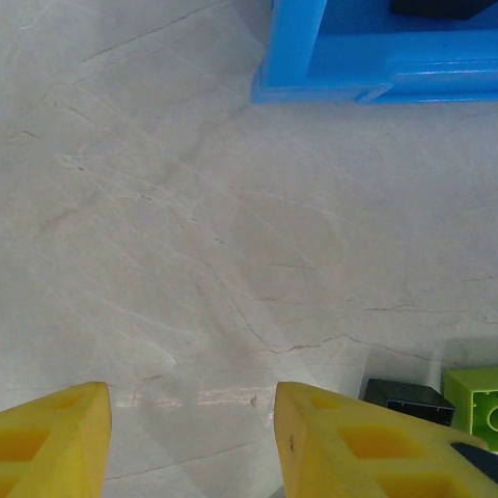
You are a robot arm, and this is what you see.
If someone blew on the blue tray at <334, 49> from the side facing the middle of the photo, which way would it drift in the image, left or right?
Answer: Right
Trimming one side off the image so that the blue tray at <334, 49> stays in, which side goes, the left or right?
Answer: Left
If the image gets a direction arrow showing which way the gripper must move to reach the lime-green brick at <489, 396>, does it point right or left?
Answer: Right
